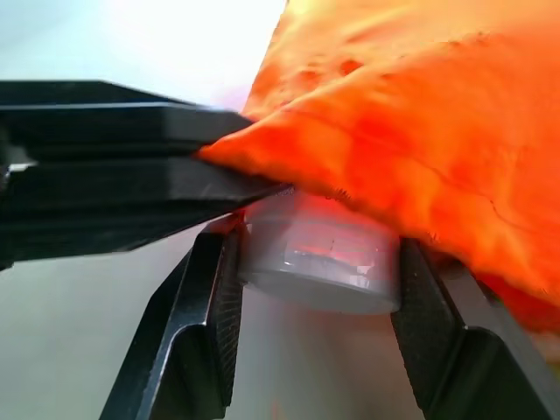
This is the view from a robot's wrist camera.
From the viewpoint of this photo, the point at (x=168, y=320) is 0.060m away.
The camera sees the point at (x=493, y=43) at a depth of 0.078m.
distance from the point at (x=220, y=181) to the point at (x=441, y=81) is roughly 0.051m
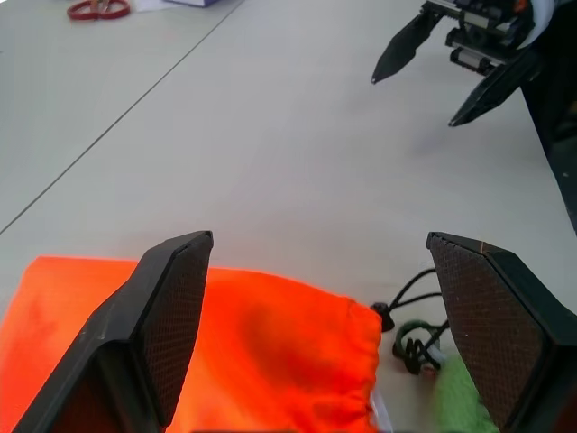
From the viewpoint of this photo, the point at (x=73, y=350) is 0.057m away.
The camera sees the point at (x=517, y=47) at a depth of 0.237m.
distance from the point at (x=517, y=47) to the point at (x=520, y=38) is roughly 0.006m
